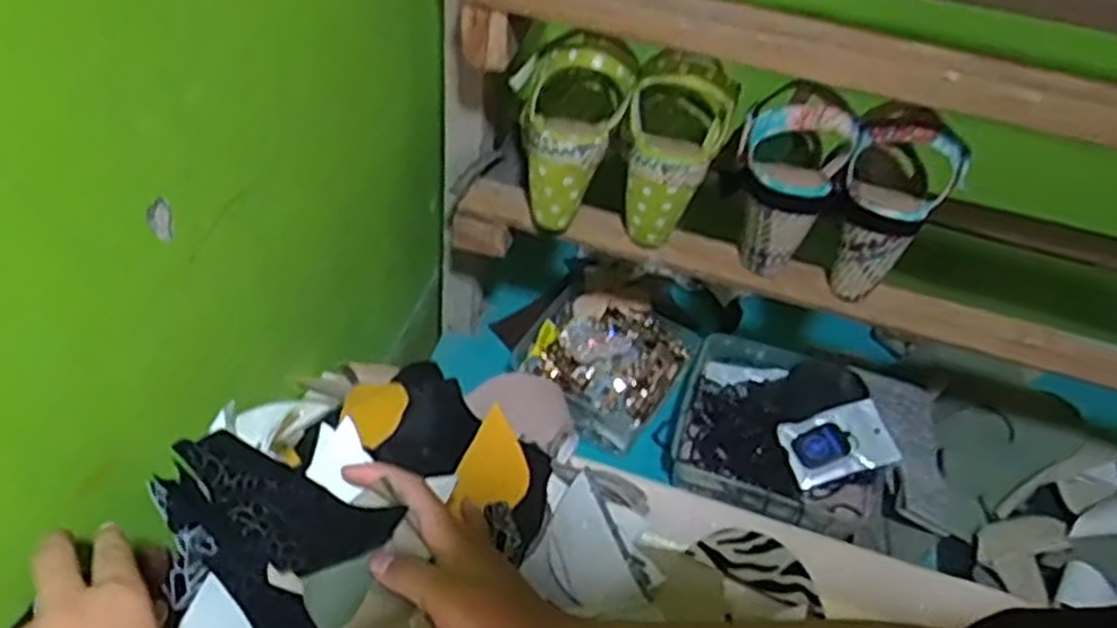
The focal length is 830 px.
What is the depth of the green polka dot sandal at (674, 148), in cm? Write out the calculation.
Endpoints: (702, 54), (640, 247)
True span ≈ 16.2 cm
Span in pixels = √((702 − 640)² + (247 − 54)²) = 203 px
Depth = focal length × true span ÷ span in pixels = 830 × 16.2 ÷ 203 = 66.2 cm
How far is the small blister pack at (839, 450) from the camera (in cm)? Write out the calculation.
Endpoints: (787, 462), (888, 431)
True span ≈ 10.4 cm
Span in pixels = √((888 − 787)² + (462 − 431)²) = 106 px
Depth = focal length × true span ÷ span in pixels = 830 × 10.4 ÷ 106 = 81.4 cm
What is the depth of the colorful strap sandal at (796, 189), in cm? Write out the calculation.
Endpoints: (816, 83), (754, 273)
True span ≈ 16.0 cm
Span in pixels = √((816 − 754)² + (273 − 83)²) = 200 px
Depth = focal length × true span ÷ span in pixels = 830 × 16.0 ÷ 200 = 66.4 cm
